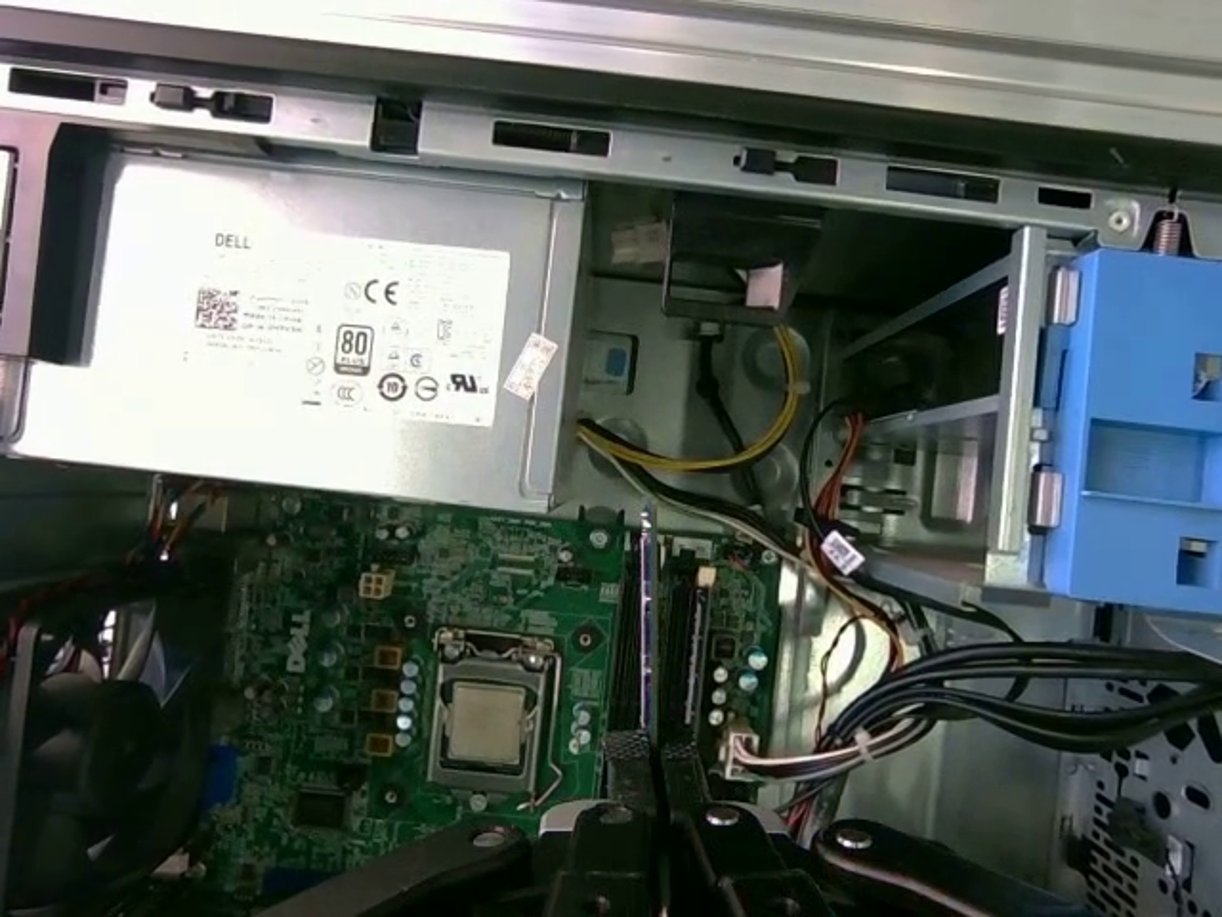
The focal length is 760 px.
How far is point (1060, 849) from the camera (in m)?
0.340
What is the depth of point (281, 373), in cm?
18.2
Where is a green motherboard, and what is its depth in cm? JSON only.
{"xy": [426, 658], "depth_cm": 31.9}
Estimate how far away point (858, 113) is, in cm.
16.9
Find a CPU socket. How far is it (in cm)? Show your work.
Location: (499, 679)
Endpoints: (485, 792), (499, 634)
Apparent size = sqrt((499 - 485)^2 + (792 - 634)^2) = 159 px
Actual size ≈ 6.6 cm
Distance = focal length * actual size / apparent size = 760 * 6.6 / 159 = 31.5 cm
